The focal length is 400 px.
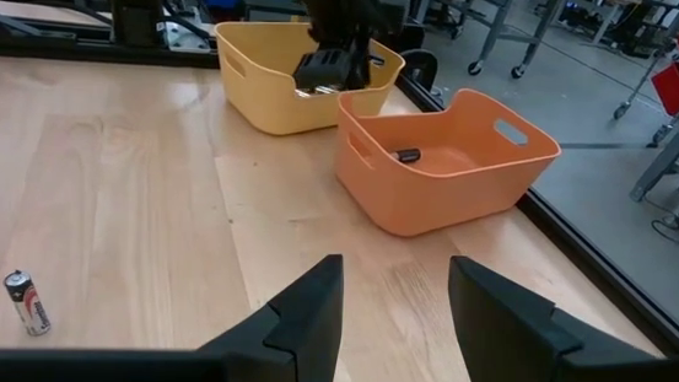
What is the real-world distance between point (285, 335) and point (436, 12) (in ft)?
14.06

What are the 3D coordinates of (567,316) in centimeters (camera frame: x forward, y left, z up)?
(7.0, -4.2, -2.3)

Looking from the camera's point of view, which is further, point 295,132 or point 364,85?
point 364,85

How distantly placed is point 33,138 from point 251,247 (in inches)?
8.78

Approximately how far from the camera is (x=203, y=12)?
64.8cm

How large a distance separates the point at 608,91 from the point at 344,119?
4.78m

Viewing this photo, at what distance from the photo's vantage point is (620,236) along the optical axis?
199.4 cm

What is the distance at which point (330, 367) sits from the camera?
86 millimetres

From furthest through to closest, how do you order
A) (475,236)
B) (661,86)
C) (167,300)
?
(661,86), (475,236), (167,300)

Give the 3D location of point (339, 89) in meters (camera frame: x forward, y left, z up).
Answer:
(0.447, -0.001, 0.113)

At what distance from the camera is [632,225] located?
6.920ft

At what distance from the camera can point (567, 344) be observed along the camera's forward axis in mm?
59

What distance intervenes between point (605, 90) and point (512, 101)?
5.507 feet

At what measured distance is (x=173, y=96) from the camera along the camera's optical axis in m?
0.47

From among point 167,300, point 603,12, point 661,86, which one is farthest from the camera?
point 603,12

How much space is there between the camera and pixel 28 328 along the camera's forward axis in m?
0.22

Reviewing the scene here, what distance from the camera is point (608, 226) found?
80.54 inches

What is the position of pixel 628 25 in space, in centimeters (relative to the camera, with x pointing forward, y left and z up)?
(474.1, -356.2, 204.8)

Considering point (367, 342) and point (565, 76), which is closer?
point (367, 342)

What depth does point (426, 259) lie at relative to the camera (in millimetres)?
334

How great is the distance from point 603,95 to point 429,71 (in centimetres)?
419.3

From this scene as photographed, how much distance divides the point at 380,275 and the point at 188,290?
0.14m

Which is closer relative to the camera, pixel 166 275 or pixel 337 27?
pixel 166 275
